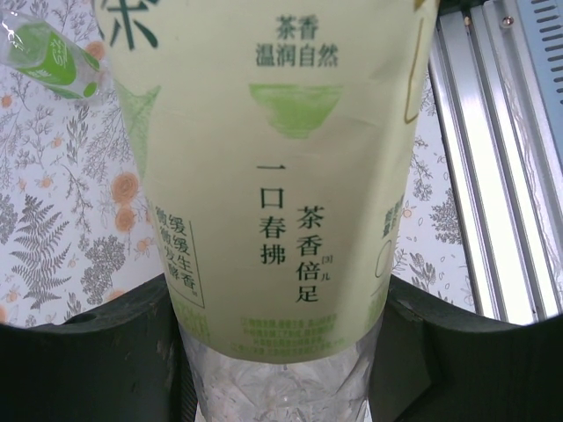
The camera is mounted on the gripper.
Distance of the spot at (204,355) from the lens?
about 8.3 cm
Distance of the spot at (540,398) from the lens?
about 4.3 cm
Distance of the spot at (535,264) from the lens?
about 30.2 cm
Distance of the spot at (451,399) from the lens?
about 6.3 cm
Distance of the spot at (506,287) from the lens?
about 30.5 cm
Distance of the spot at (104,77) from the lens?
about 46.2 cm
